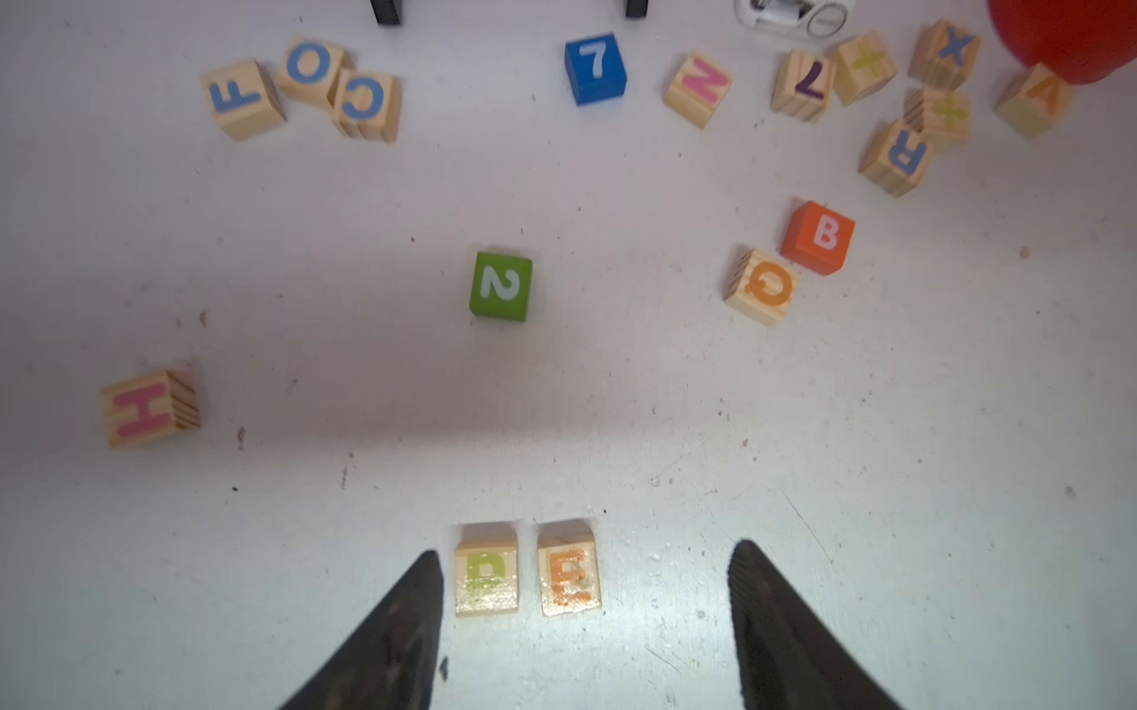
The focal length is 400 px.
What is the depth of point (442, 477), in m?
0.21
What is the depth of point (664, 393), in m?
0.22
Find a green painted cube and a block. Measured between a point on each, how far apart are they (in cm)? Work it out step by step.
Green painted cube: at (503, 274), depth: about 21.0 cm
Block: at (246, 112), depth: about 21.4 cm
Gap across the image: about 16.2 cm
Depth gap = 21.4 - 21.0 = 0.4 cm
Total distance = sqrt(gap across the image^2 + depth gap^2) = sqrt(16.2^2 + 0.4^2) = 16.2 cm
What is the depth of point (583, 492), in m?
0.21
